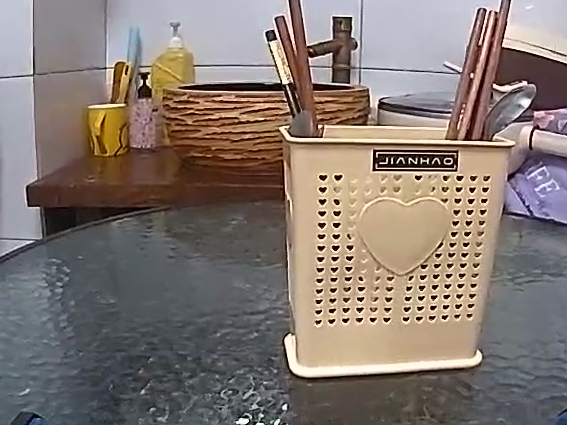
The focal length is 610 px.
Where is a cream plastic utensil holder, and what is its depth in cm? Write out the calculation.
Position in the image: (393, 216)
Edge pixels: (287, 252), (495, 249)
Span in the image = √((495 - 287)² + (252 - 249)²) = 208 px
Actual span ≈ 13.4 cm
Depth = focal length · actual span / span in the image = 610 · 13.4 / 208 = 39.3 cm
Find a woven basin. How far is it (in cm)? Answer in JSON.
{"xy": [220, 125], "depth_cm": 98.8}
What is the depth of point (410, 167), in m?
0.360
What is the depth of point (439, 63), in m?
1.366
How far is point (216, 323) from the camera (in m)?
0.480
